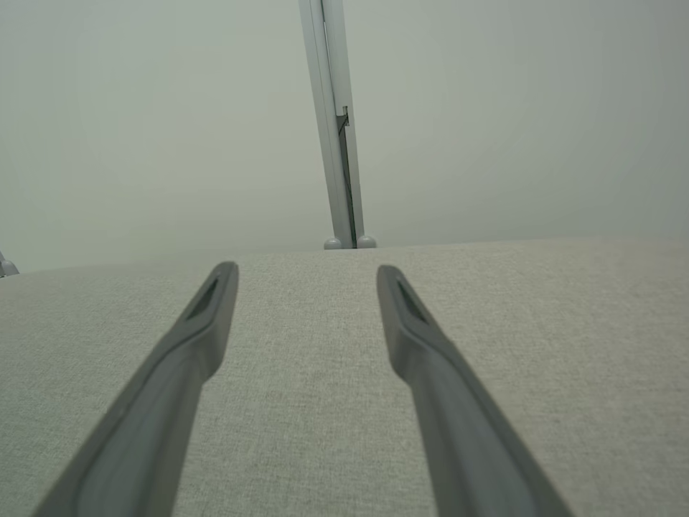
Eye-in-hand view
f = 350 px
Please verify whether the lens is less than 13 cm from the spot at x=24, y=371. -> No
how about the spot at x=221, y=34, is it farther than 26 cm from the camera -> Yes
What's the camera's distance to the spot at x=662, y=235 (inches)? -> 25.7 in
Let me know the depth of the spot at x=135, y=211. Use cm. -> 76.5 cm
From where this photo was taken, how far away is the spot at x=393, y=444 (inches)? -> 8.1 in
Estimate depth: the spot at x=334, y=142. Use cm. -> 64.8 cm
